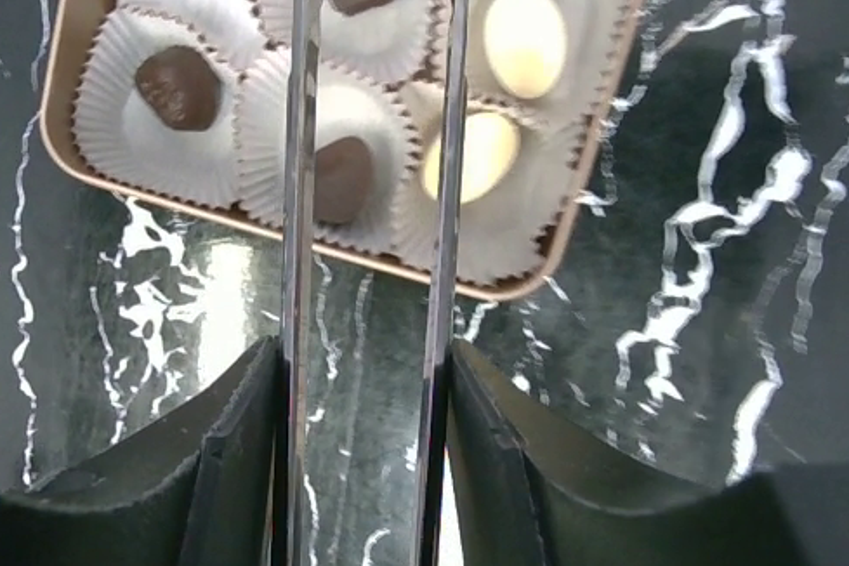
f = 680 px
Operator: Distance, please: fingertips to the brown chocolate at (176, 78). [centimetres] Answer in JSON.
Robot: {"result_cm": 15.9}
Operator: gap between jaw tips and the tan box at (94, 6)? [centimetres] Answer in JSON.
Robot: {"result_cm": 18.0}
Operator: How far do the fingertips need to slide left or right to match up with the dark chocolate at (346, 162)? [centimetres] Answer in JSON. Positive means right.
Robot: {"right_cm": -0.7}
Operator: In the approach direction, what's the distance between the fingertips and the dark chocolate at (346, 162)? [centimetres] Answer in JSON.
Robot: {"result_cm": 11.5}
